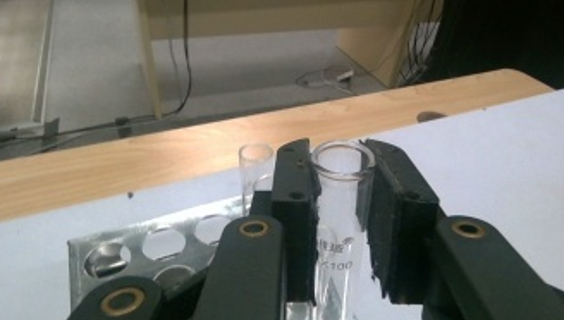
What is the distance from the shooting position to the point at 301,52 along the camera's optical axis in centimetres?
223.0

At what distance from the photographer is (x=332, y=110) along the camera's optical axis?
452mm

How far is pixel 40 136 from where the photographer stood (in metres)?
1.45

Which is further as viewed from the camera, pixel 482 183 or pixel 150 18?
pixel 150 18

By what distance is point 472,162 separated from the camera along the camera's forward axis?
0.35m

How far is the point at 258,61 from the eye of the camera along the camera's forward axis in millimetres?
2090

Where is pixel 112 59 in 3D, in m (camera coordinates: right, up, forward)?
(-0.890, 0.530, 2.011)

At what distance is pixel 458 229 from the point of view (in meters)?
0.07

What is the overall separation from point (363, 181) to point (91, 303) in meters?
0.06

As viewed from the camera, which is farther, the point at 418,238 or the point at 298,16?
the point at 298,16

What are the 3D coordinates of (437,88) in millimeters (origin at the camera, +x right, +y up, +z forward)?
(219, 100, 517)

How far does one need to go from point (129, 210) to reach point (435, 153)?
27.9 centimetres

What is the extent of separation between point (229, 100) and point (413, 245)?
1.70 meters

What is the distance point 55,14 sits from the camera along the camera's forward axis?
2.47m

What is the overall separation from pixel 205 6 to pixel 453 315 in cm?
148.1

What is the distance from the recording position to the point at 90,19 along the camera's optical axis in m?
2.44

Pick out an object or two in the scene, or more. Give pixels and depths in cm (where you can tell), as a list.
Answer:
- metal rack [148,248]: 16.6 cm
- glass test tube [336,219]

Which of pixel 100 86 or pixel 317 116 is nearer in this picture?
pixel 317 116
